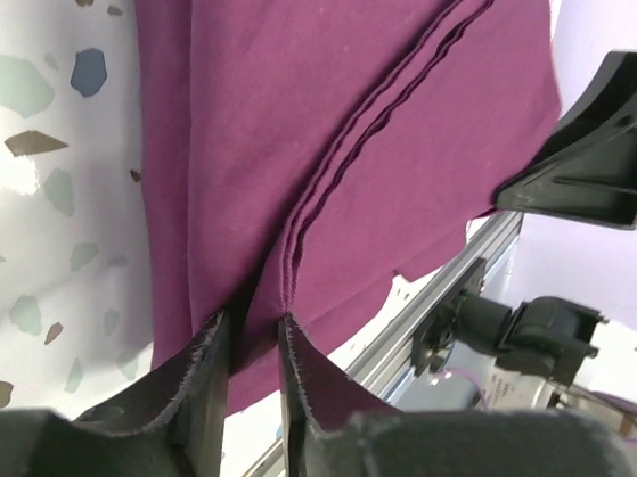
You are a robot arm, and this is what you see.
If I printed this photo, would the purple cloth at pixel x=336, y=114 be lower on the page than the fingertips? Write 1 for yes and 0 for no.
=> 0
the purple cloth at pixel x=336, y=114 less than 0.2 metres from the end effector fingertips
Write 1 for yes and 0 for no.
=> 1
